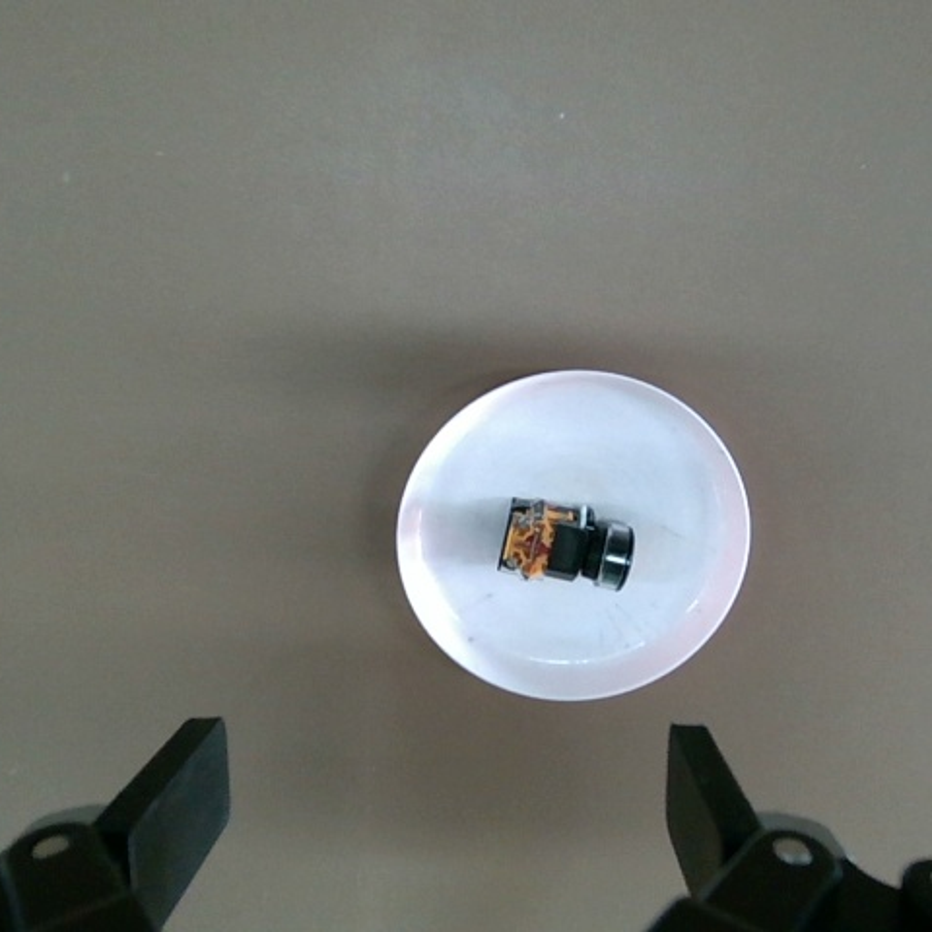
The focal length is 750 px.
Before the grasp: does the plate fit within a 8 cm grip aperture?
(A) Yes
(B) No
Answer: (B)
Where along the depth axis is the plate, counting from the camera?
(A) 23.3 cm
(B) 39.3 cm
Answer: (B)
